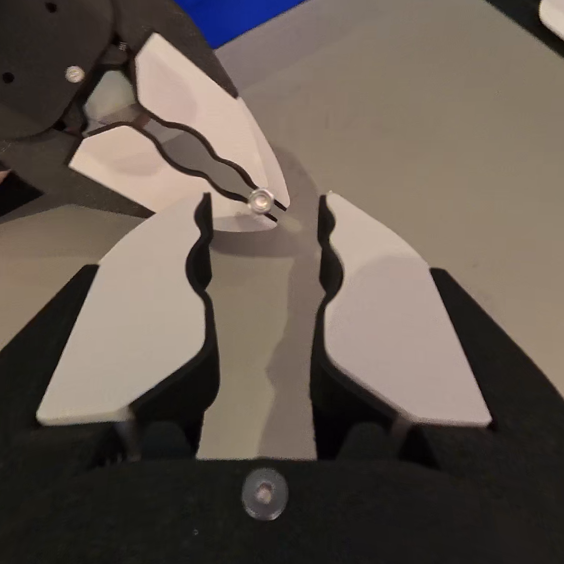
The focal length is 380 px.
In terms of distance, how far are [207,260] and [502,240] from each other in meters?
0.208

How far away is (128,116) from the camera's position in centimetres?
16.9

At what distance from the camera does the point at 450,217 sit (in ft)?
0.831

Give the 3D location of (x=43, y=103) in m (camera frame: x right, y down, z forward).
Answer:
(-0.089, -0.067, 0.132)

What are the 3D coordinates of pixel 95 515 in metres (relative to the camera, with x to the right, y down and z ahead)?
(-0.023, 0.028, 0.050)

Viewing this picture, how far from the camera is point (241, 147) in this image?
16.1 centimetres

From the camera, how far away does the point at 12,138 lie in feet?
0.441

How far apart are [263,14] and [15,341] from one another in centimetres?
38.9

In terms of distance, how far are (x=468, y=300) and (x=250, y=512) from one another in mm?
61

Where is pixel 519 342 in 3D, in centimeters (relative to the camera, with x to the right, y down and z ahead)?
(13.0, 3.1, 22.4)

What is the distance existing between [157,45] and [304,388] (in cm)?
19.8

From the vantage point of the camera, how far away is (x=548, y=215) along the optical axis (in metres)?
0.239

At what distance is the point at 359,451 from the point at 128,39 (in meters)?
0.156

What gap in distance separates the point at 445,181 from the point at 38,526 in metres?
0.273

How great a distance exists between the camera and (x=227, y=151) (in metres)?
0.160

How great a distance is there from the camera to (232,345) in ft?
0.860

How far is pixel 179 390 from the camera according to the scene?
0.070 meters

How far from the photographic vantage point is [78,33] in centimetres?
12.7
